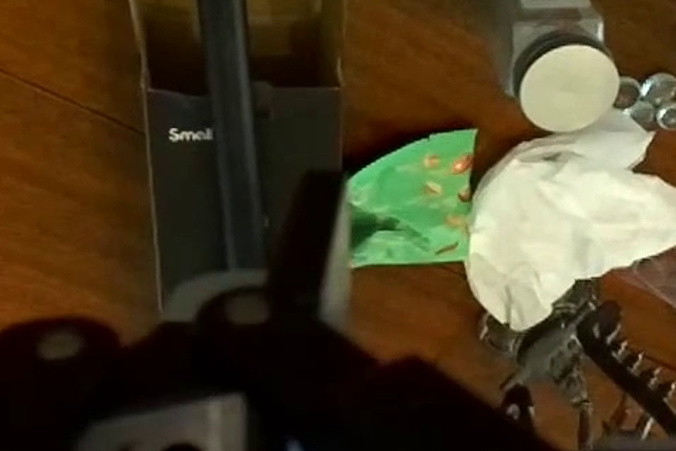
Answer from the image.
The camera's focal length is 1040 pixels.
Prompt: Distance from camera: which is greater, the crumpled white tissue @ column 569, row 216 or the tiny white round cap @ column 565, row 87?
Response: The crumpled white tissue.

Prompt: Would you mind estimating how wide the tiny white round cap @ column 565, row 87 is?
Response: 4.3 centimetres.

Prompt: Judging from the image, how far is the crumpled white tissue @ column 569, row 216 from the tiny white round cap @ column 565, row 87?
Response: 17.0 centimetres.

